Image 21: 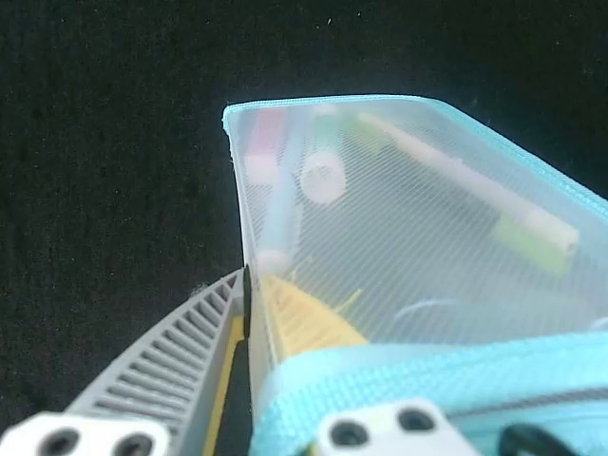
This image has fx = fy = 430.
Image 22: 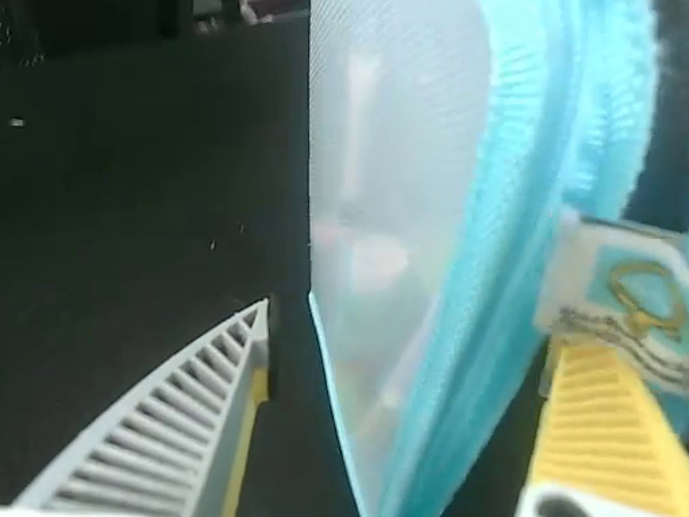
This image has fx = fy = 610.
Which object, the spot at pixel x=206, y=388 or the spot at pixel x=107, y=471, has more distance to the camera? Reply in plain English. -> The spot at pixel x=206, y=388, I'd say.
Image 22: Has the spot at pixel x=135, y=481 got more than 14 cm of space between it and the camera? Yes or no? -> no
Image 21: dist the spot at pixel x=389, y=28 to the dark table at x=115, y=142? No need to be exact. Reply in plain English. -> Somewhere around 16 cm.
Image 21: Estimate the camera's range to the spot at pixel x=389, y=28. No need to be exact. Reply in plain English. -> It's 23 cm away.
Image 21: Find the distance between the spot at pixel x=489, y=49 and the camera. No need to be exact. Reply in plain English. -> About 24 cm.
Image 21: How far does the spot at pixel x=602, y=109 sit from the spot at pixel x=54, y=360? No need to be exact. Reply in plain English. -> Around 34 cm.
